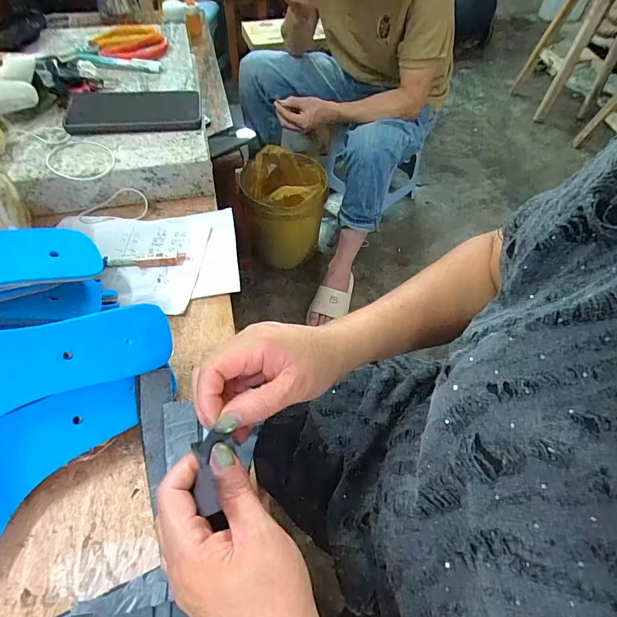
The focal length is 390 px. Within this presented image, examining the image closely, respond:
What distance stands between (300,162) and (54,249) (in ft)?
3.363

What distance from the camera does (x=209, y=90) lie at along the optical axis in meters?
1.085

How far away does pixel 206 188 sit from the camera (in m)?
0.501

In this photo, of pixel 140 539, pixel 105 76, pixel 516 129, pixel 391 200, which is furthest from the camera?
pixel 516 129

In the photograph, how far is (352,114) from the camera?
100.7 centimetres

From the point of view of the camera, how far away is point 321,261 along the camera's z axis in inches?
54.59

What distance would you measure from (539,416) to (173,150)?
0.466 metres

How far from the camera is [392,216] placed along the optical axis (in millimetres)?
1532

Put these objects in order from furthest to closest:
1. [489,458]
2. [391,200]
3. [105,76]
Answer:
1. [391,200]
2. [105,76]
3. [489,458]

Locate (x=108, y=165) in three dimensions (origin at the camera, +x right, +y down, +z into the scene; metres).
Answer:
(-0.232, -0.166, 0.453)

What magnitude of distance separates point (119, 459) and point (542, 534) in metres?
0.301

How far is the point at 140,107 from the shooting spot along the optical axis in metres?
0.520

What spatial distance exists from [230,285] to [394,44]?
0.983 m

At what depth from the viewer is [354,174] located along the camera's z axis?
3.313 ft

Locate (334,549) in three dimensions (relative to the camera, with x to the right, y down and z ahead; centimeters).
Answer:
(2.6, 24.0, 39.0)

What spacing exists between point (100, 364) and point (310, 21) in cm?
111.9

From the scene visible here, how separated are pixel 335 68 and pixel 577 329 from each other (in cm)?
124.8

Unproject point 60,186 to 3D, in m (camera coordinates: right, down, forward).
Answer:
(-0.285, -0.140, 0.449)

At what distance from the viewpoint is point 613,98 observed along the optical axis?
5.626ft

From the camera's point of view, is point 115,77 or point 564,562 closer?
point 564,562

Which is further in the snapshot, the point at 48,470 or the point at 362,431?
the point at 362,431

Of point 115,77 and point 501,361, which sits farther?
point 115,77

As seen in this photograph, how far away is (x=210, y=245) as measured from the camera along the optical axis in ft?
1.511
